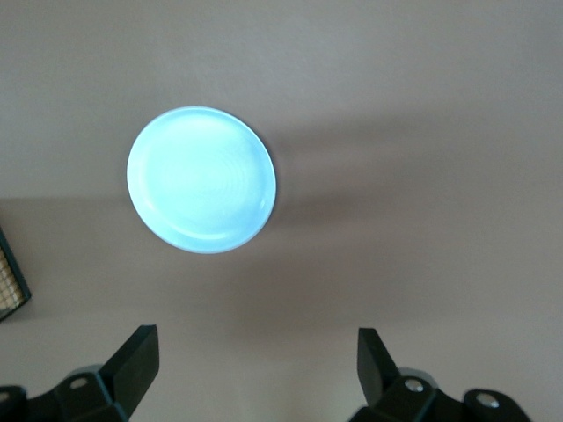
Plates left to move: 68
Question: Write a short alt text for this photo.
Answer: Pale blue plate between black gripper fingers

Question: The gripper needs to line up with the pale blue plate located at 202,179; what side-to-side move does that take?
Answer: 9.1 cm to the left.

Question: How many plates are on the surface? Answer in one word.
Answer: One

Question: Up or down from the gripper's aim in the wrist cam: how far to the pale blue plate located at 202,179?
Answer: 6.9 cm up.

Question: How far to go forward till I'm level with the pale blue plate located at 202,179?
Answer: 28.5 cm.

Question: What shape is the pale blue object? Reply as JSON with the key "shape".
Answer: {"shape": "round"}

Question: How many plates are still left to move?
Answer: 68 plates

